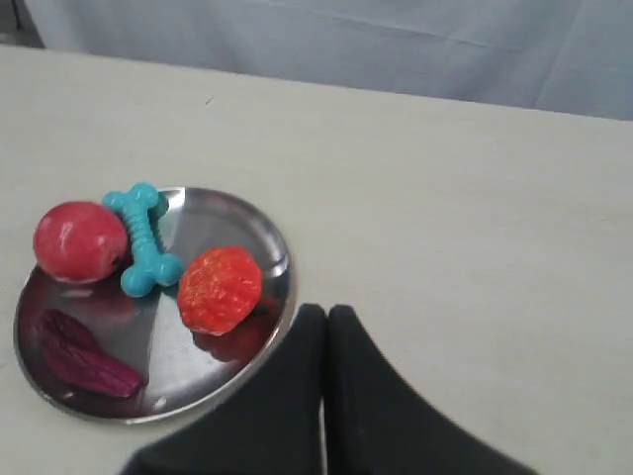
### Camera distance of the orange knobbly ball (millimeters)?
412 millimeters

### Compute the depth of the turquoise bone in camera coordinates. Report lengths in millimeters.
498 millimeters

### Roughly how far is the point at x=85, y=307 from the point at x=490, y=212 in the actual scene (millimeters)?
429 millimeters

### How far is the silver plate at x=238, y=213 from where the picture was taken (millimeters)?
531 millimeters

